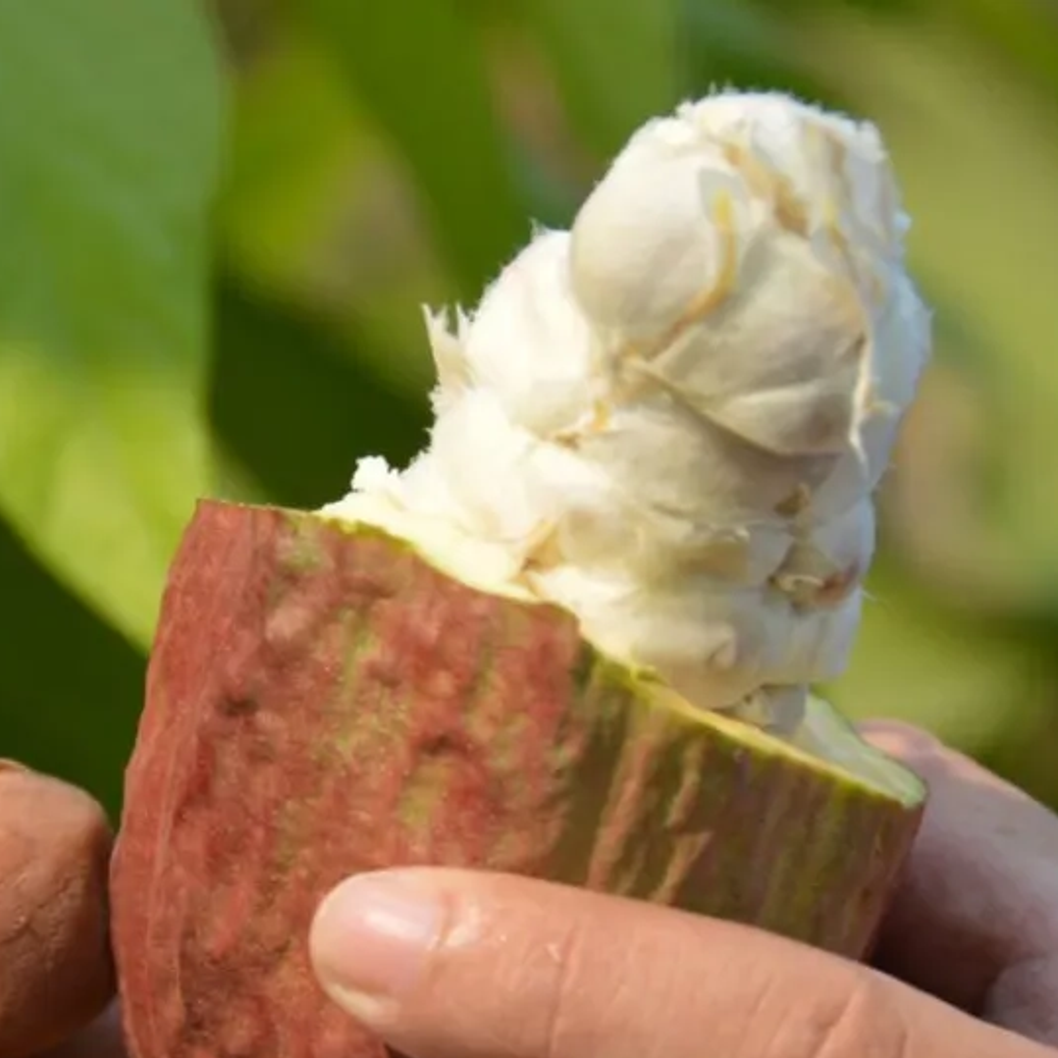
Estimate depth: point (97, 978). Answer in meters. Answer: Around 0.406m.
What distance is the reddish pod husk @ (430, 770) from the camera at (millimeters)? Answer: Around 374mm.
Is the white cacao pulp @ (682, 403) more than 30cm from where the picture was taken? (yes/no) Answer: Yes.
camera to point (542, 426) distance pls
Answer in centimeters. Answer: Around 38.3cm.
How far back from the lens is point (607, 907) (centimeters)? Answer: Around 36.8cm.
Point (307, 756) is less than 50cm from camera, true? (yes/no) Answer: Yes.
